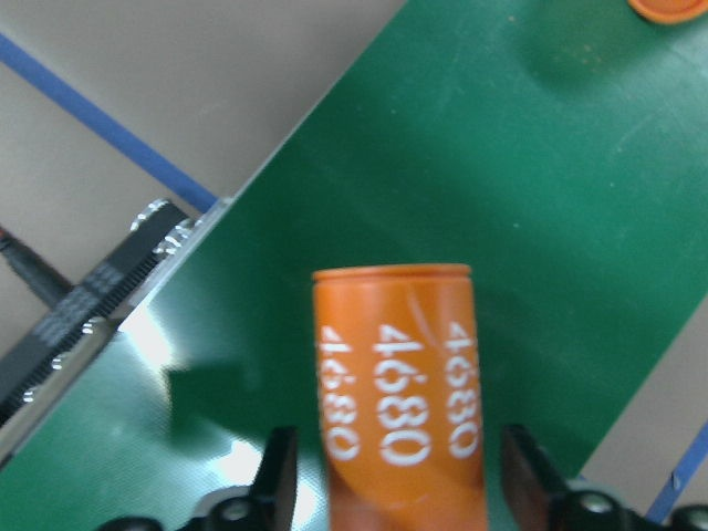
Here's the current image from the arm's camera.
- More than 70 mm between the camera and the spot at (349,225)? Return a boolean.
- True
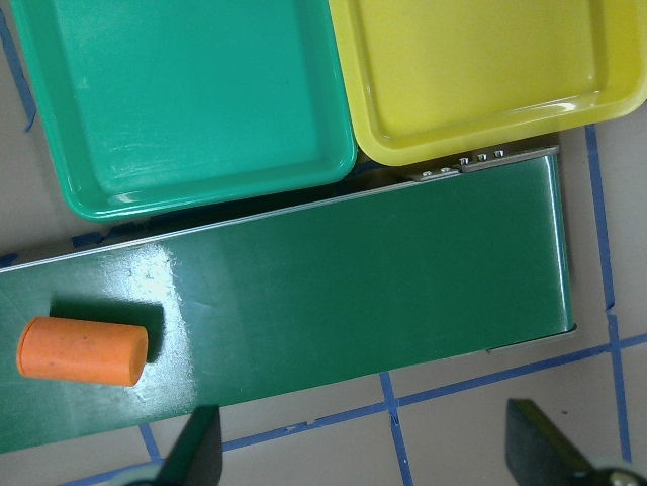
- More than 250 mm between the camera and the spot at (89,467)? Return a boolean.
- True
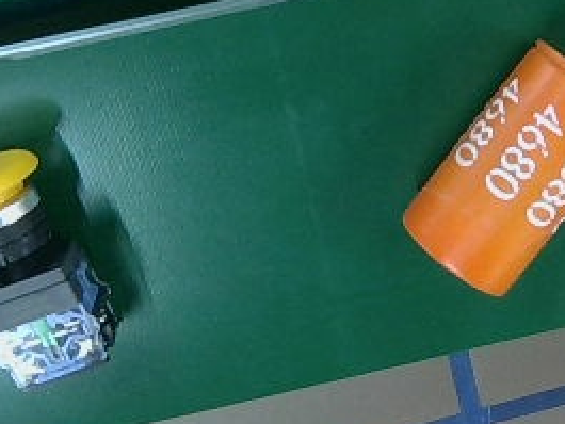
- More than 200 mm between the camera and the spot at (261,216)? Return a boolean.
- True
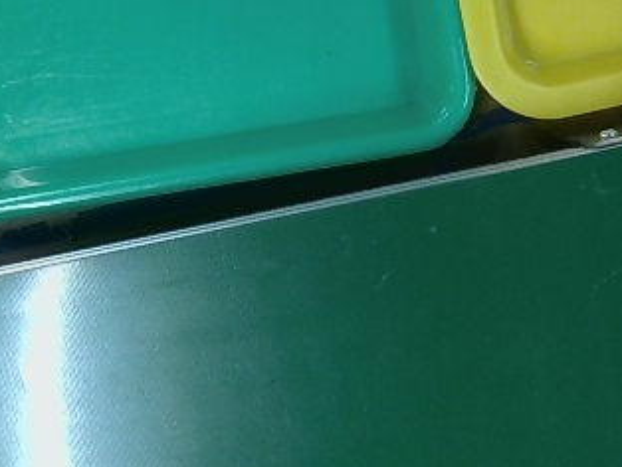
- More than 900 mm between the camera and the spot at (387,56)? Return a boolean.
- False
